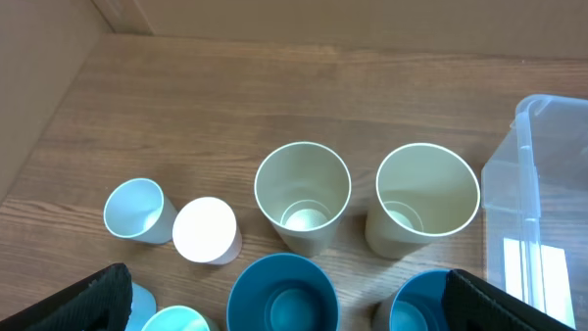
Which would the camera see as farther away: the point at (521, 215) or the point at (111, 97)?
The point at (111, 97).

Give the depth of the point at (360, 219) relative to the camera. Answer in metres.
~0.448 m.

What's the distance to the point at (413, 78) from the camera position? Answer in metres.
~0.551 m.

